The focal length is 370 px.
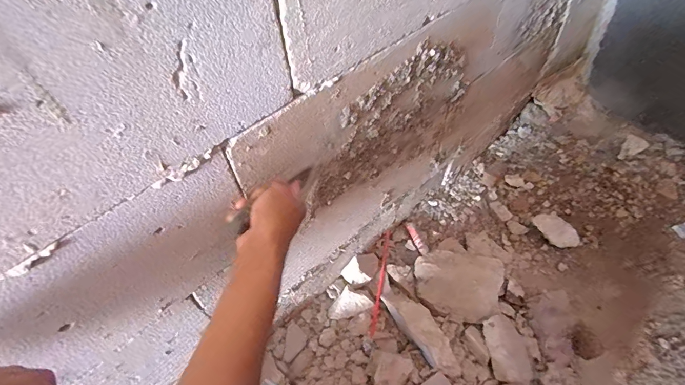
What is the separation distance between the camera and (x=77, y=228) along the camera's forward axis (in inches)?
13.82

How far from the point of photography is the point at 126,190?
1.198ft

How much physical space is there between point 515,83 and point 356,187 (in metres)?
0.606

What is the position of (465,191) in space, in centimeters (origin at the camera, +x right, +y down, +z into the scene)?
(35.7, -0.2, 106.3)

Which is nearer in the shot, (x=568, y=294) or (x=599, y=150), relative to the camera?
(x=568, y=294)

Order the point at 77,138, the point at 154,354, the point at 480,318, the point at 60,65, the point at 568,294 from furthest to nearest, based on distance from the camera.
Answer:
the point at 568,294 > the point at 480,318 > the point at 154,354 > the point at 77,138 > the point at 60,65

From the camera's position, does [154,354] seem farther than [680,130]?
No

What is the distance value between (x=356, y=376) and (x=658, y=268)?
79.6 centimetres

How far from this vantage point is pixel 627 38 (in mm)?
1183

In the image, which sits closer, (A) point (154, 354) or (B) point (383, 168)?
(A) point (154, 354)

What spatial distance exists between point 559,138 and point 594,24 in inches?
13.18

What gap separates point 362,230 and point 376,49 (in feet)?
1.419

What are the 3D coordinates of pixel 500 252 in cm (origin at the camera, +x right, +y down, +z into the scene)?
(38.3, 14.5, 89.1)

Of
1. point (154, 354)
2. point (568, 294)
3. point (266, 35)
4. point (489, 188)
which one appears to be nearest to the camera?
point (266, 35)

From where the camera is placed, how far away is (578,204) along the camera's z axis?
1030 millimetres

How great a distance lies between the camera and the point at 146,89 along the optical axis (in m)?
0.325

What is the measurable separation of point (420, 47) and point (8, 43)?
1.638 feet

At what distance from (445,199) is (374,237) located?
10.81 inches

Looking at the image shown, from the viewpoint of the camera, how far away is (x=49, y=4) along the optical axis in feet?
0.819

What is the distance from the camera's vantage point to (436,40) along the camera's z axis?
60.1 cm

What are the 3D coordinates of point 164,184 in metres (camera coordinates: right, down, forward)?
(-0.190, -0.009, 0.391)

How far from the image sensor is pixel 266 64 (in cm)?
39.7

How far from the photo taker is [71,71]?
0.915 feet
